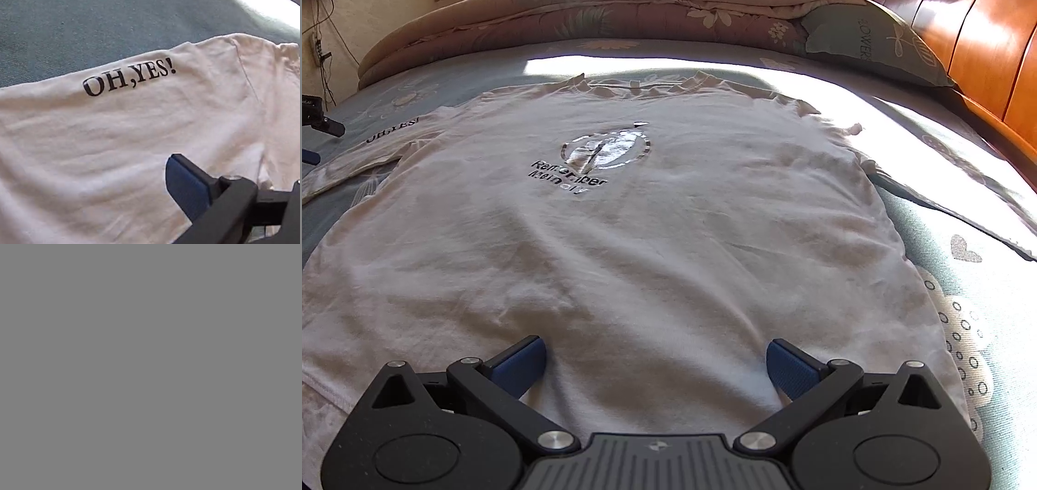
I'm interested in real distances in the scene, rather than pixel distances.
The direct distance between point (16, 182) and point (276, 83) works out to 305 mm.
Point (89, 242) has a depth from the camera of 174 mm.
The segment joining point (230, 40) and point (164, 29) has a length of 81 mm.
